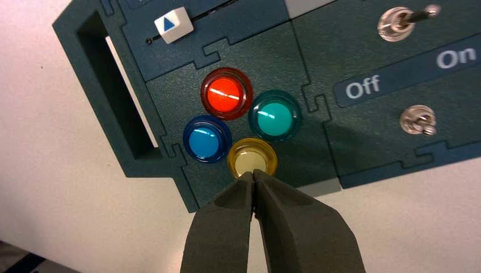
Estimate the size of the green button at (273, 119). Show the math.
True span ~ 2.0 cm
Opposite edges: (257, 119), (292, 119)
Span in the image = 292 - 257 = 35 px
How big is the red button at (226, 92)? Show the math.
True span ~ 3.1 cm
Opposite edges: (226, 67), (226, 119)
Span in the image = 119 - 67 = 52 px
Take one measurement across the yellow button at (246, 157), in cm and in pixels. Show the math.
True span ~ 3.2 cm
Opposite edges: (227, 159), (276, 155)
Span in the image = sqrt((276 - 227)**2 + (159 - 155)**2) = 49 px
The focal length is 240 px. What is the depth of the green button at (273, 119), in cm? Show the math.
Distance = focal length * true span / span in the image = 240 * 2.0 / 35 = 13.7 cm
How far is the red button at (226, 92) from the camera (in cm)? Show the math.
Distance = focal length * true span / span in the image = 240 * 3.1 / 52 = 14.3 cm
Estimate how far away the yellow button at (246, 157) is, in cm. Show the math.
Distance = focal length * true span / span in the image = 240 * 3.2 / 49 = 15.7 cm
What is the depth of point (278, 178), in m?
0.16
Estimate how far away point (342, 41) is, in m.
0.13
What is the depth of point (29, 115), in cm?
28.6
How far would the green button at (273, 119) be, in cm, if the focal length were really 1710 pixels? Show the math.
Distance = focal length * true span / span in the image = 1710 * 2.0 / 35 = 97.7 cm
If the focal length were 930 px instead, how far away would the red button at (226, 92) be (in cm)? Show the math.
Distance = focal length * true span / span in the image = 930 * 3.1 / 52 = 55.4 cm
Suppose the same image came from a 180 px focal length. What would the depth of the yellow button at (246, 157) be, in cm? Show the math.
Distance = focal length * true span / span in the image = 180 * 3.2 / 49 = 11.8 cm
